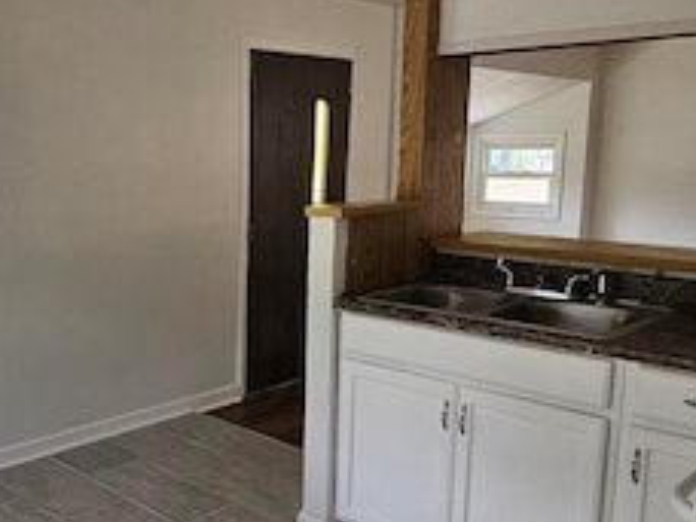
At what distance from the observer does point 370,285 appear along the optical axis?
2951 millimetres

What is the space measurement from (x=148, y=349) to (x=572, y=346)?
2.27m

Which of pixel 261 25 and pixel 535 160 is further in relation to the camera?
pixel 535 160

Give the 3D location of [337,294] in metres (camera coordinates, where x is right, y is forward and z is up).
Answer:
(-0.06, 2.83, -0.12)

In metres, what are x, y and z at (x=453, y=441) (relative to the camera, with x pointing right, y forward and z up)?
(0.30, 2.61, -0.56)

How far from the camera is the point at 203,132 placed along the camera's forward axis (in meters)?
4.05

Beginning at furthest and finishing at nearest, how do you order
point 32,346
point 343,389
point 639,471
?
point 32,346
point 343,389
point 639,471

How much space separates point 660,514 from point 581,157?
10.2 ft

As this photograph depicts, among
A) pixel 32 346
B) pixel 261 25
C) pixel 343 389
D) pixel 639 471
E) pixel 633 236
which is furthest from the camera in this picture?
pixel 633 236

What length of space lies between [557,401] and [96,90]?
232cm

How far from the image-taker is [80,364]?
12.0 feet

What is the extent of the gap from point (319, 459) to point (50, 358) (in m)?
1.39

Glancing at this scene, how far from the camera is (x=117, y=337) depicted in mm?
3800

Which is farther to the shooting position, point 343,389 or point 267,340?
point 267,340

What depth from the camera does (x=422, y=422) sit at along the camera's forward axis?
105 inches

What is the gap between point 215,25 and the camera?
4.01 meters

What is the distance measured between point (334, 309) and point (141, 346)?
149 centimetres

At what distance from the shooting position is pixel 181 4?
3842 millimetres

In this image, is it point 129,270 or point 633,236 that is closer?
point 129,270

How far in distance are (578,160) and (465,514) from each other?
9.91ft

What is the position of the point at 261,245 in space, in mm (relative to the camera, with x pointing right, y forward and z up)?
(-509, 4545, 81)

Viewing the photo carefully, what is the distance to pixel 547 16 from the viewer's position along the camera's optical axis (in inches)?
112

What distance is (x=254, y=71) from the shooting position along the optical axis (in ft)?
14.1
